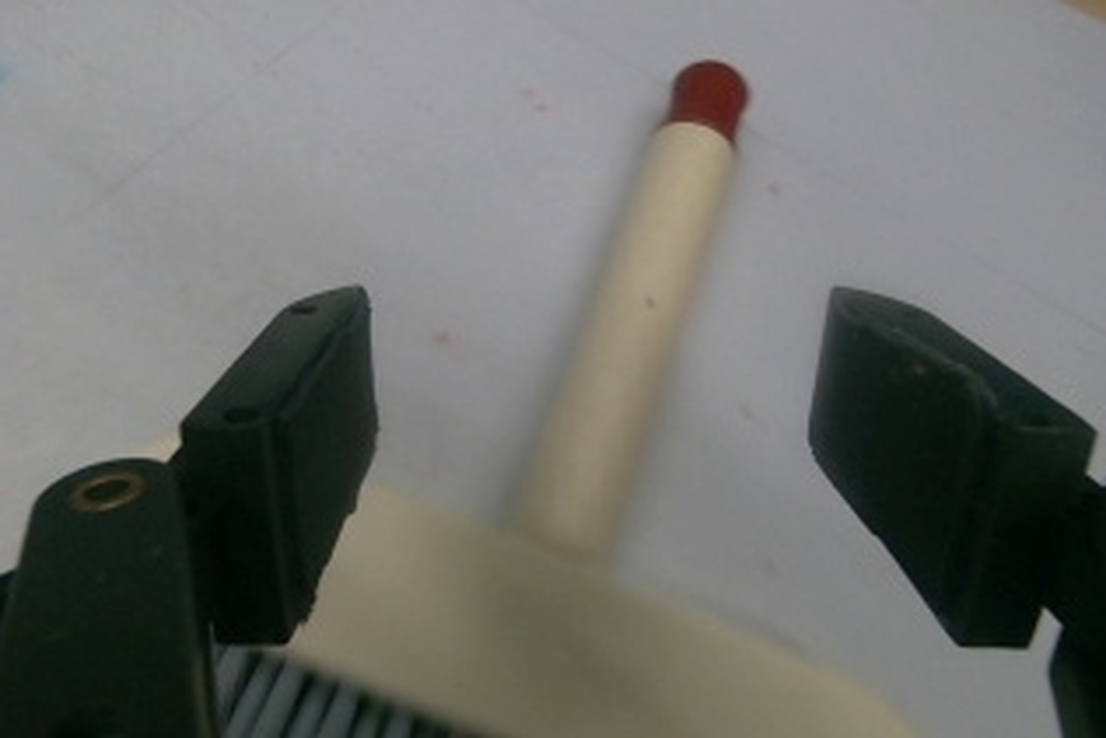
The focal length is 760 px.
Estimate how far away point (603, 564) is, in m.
0.159
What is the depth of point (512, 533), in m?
0.157
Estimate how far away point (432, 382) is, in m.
0.172
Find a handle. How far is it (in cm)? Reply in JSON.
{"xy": [582, 466], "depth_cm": 16.2}
